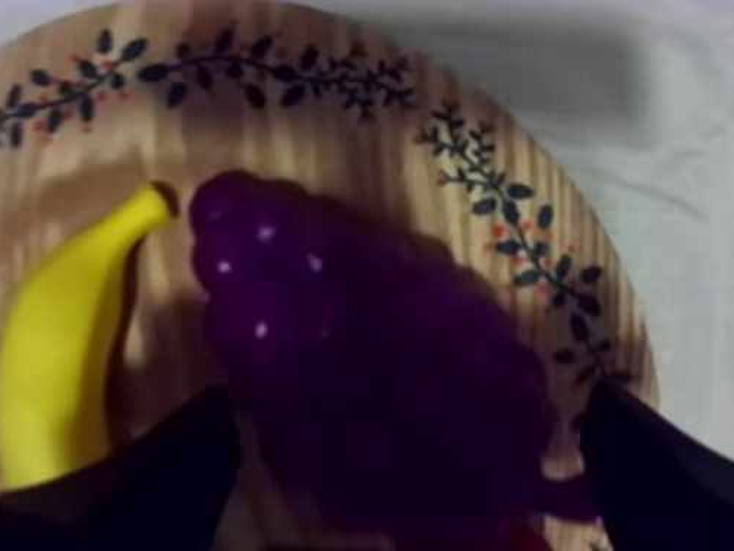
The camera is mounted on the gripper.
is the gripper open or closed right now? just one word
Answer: open
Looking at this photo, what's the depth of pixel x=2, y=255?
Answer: ~5.7 in
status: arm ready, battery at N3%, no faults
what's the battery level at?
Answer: the battery is at N3%.
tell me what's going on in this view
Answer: a bunch of purple grapes and a yellow banana are sitting on a round wooden board with a leaf and red berry pattern around its edge. the board is on a pale surface, and two dark gripper fingers reach in from the bottom corners.
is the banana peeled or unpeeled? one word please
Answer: unpeeled
